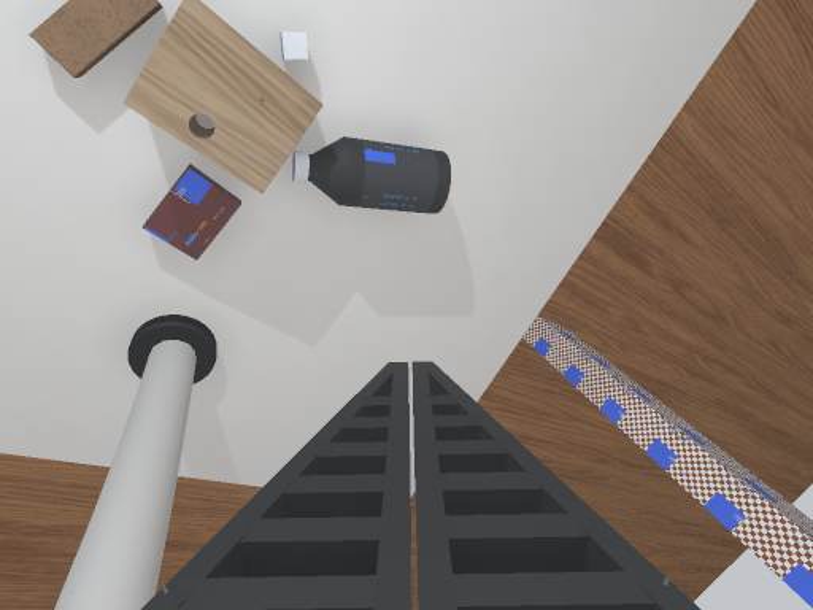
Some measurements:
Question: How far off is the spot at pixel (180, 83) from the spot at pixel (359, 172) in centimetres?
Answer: 16.1

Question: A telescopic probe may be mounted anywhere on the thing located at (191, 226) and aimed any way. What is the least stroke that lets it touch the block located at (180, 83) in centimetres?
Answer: 2.7

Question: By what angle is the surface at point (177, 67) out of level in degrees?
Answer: 0

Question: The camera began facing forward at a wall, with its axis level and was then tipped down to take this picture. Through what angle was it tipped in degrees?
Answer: 56

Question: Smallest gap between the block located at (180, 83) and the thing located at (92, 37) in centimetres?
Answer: 1.8

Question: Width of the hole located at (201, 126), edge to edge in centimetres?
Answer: 1.9

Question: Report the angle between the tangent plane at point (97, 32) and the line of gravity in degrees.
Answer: 90

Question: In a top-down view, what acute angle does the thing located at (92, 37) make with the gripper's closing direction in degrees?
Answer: 33

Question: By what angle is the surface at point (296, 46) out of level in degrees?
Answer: 0

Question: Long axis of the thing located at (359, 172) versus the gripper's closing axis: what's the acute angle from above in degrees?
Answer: 12

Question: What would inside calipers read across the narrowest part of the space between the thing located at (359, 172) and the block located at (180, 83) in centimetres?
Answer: 0.8

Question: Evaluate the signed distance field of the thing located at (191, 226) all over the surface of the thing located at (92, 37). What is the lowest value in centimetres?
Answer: 10.2

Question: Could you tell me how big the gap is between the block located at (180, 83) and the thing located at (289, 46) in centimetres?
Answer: 1.1

